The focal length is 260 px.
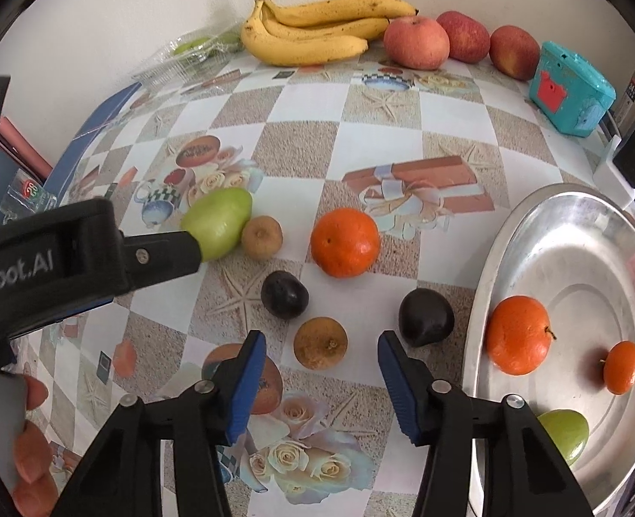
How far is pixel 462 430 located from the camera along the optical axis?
5.2 cm

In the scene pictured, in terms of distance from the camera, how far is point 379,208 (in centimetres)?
16.1

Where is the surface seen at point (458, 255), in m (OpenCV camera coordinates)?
(0.084, -0.002, 0.141)

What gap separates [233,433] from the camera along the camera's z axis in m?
0.061

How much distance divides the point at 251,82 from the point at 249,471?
0.358 m

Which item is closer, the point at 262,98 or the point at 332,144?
the point at 332,144

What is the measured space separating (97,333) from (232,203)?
174mm

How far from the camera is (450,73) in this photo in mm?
211

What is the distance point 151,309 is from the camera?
0.164m

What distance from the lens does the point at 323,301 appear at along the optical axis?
14.6 cm

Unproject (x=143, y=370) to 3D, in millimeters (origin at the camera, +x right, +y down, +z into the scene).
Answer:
(-126, 79, 146)

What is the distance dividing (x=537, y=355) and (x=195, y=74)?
50.8 centimetres

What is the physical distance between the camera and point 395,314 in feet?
0.445

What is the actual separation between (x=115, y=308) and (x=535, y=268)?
31.5 cm

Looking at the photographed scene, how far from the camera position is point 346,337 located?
0.402ft

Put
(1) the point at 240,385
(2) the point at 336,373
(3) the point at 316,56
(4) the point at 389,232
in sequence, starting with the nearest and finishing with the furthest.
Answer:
(1) the point at 240,385
(2) the point at 336,373
(4) the point at 389,232
(3) the point at 316,56

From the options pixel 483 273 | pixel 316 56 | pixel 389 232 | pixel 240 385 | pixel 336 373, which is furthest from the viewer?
pixel 316 56

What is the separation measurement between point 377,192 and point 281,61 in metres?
0.220

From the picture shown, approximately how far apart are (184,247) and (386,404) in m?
0.122

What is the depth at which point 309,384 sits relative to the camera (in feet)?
0.425

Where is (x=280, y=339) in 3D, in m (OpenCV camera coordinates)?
(-0.021, 0.045, 0.142)

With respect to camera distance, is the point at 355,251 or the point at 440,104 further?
the point at 440,104

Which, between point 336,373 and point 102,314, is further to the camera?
point 102,314
